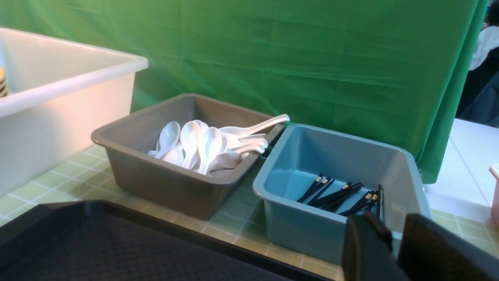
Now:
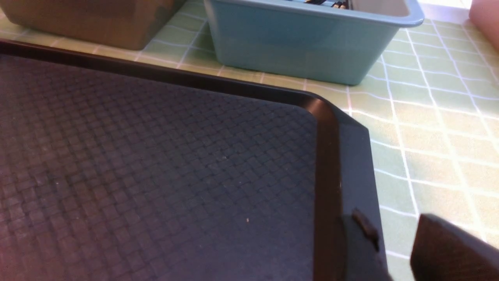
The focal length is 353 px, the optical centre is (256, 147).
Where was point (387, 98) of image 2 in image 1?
out of view
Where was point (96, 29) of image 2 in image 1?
[179, 202]
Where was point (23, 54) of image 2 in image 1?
[123, 216]
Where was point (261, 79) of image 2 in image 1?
[301, 262]
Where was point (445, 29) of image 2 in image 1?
[468, 227]
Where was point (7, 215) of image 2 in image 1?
out of view
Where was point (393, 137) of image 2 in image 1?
out of view
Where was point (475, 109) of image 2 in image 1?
out of view
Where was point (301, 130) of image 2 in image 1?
out of view
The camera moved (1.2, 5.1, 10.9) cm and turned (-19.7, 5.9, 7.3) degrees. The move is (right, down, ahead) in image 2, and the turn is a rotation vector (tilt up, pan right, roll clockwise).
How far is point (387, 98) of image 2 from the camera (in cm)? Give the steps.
Same point in image 1: out of view, so can't triangulate
Estimated depth ≈ 37.6 cm
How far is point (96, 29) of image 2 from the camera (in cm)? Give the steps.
Same point in image 1: (179, 202)
Lens distortion: small
With the camera's turn undone = (179, 202) rotated by (19.7, -5.9, -7.3) degrees = (140, 92)
Parallax in y = 92 - 29 = 63 px
Pixels from centre = 92 - 147 = -55 px
Depth = (focal length × move down - pixels from centre × move ahead) / parallax = (353 × 5.1 - (-55) × 10.9) / 63 = (1800.3 - (-599.5)) / 63 = 2399.8 / 63 = 38.1 cm
